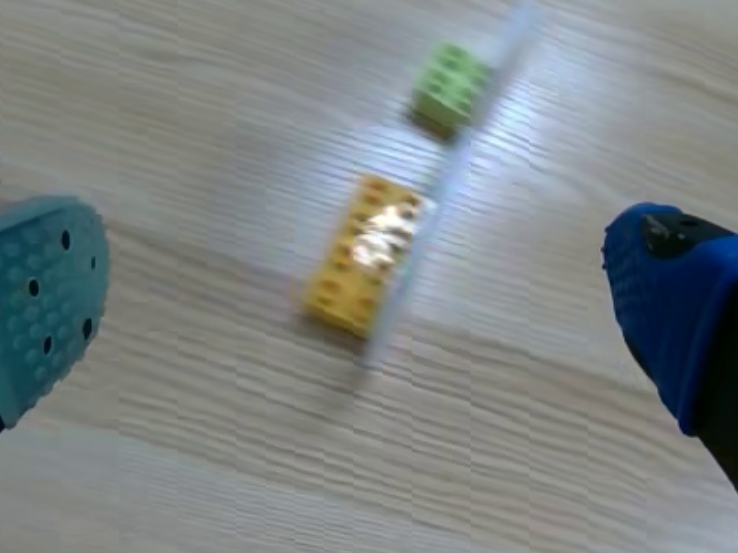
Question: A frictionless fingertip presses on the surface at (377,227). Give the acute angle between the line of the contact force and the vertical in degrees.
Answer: About 4°.

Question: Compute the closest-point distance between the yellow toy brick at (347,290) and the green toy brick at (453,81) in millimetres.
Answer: About 40 millimetres.

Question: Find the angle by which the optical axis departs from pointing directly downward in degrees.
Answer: About 16°.

